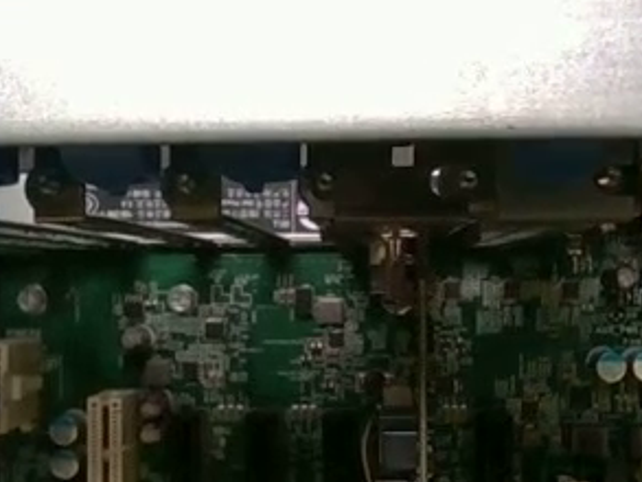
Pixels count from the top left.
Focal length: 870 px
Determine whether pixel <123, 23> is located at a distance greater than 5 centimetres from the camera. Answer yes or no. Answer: yes
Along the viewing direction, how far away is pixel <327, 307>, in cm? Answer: The depth is 23.4 centimetres.
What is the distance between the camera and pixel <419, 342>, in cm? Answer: It's 22.0 centimetres away.
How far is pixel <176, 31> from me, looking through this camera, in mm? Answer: Looks like 86 millimetres.
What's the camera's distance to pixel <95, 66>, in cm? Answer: Around 8.6 centimetres.
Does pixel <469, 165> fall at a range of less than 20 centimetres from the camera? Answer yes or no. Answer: yes
